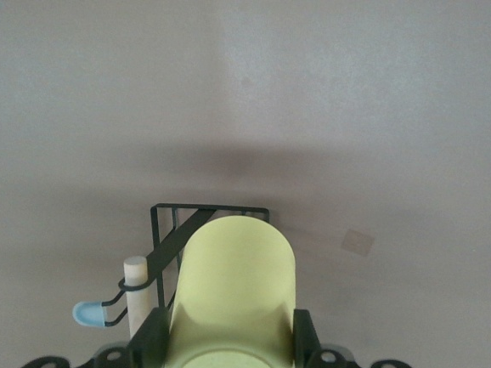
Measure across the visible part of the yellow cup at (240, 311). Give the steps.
Physical span ≈ 5.4 cm
Edges: (173, 310), (292, 313)
Span in the image = √((292 − 173)² + (313 − 310)²) = 119 px
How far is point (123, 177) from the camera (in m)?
0.367
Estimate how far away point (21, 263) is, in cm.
41.9
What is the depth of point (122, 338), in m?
0.427
